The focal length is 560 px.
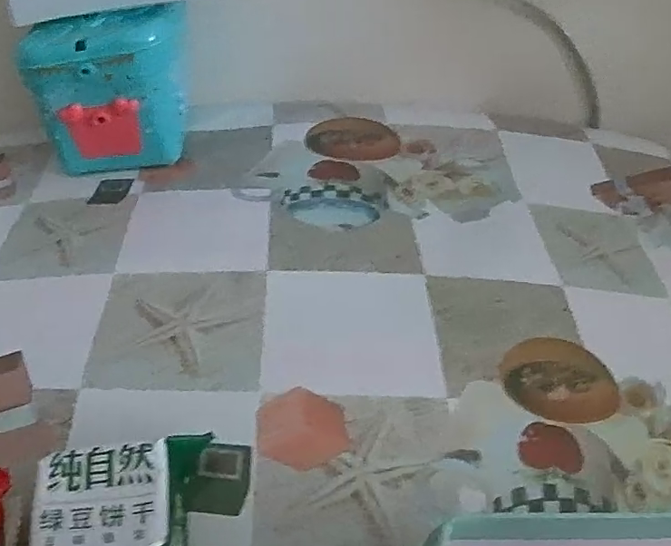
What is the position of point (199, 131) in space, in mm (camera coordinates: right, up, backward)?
(-76, 86, -320)

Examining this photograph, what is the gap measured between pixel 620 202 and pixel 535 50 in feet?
0.359

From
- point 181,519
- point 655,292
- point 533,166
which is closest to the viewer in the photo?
point 181,519

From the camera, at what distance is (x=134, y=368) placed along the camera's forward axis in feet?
0.635

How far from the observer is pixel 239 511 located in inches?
6.22

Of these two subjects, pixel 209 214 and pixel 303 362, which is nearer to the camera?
pixel 303 362

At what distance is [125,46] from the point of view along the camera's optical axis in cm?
23.2

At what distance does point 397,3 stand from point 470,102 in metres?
0.082

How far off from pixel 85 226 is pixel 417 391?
174 millimetres

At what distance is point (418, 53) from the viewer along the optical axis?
12.92 inches

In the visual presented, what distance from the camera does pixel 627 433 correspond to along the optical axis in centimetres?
18.9

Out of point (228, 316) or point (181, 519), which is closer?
point (181, 519)

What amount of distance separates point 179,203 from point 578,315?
0.192 meters

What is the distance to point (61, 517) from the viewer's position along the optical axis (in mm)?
128

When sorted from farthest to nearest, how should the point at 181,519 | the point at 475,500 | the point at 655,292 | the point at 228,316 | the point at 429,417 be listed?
1. the point at 655,292
2. the point at 228,316
3. the point at 429,417
4. the point at 475,500
5. the point at 181,519

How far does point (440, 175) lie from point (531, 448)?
6.26 inches

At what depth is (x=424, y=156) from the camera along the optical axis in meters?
0.306

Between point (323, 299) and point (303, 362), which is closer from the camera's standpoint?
point (303, 362)

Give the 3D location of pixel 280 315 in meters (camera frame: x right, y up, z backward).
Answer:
(-0.021, -0.016, -0.217)

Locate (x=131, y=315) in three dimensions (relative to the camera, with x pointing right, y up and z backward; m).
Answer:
(-0.081, -0.016, -0.213)

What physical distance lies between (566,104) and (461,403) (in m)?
0.258

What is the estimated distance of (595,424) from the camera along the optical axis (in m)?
0.192

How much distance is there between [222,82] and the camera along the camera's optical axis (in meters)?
0.333
